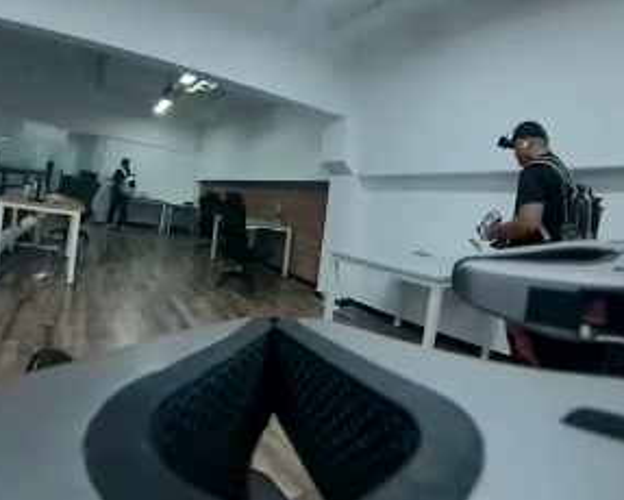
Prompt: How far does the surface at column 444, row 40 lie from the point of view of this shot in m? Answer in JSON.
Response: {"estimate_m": 2.66}

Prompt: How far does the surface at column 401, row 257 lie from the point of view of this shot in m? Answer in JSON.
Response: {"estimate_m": 2.72}

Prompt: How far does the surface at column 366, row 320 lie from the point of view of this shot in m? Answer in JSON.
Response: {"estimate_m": 3.42}

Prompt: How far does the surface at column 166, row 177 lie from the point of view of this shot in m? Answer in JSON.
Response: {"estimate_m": 5.82}

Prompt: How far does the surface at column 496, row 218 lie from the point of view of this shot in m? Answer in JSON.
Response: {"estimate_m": 1.84}

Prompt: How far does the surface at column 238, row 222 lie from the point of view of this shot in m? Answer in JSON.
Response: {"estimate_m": 4.02}

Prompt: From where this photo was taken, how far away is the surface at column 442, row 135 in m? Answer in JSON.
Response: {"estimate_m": 2.84}

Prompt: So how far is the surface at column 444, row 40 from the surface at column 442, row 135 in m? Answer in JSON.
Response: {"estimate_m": 0.96}

